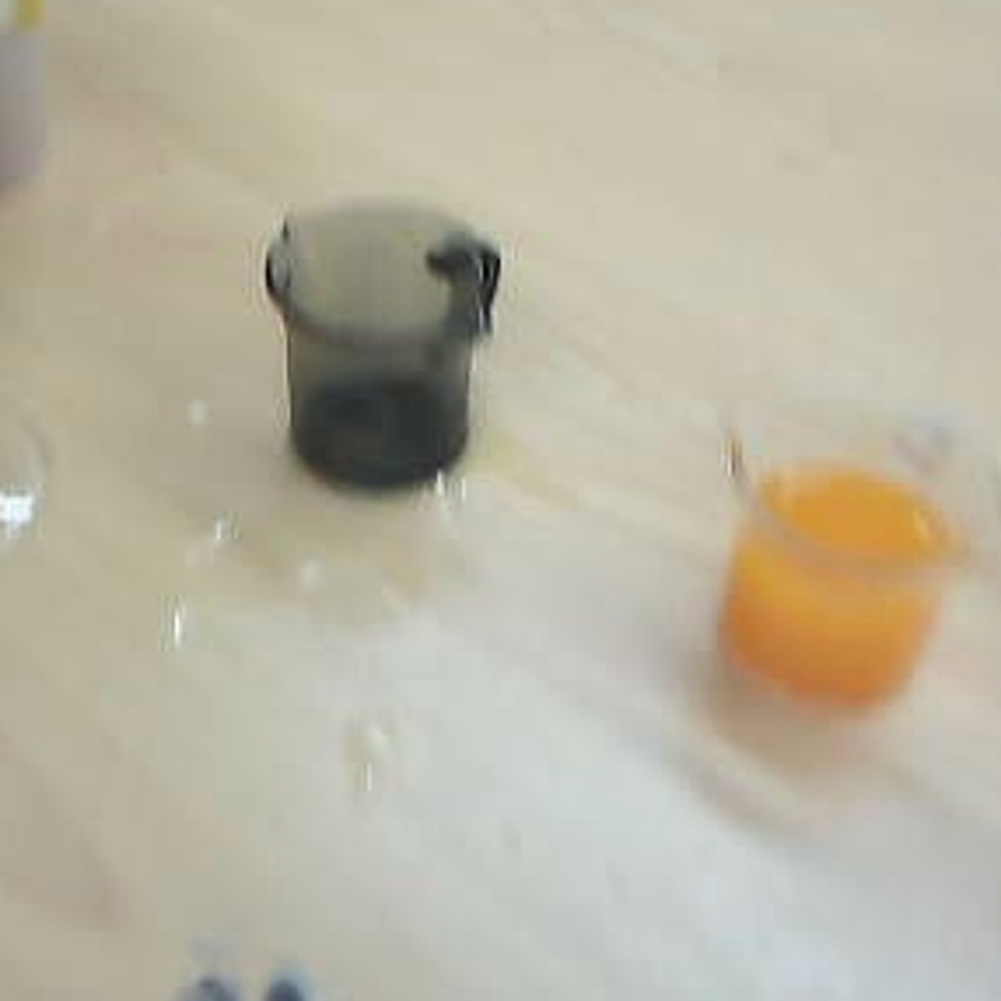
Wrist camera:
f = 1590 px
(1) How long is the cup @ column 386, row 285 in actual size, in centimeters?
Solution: 7.7
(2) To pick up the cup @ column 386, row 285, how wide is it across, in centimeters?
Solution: 5.0
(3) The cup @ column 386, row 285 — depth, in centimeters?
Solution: 43.7
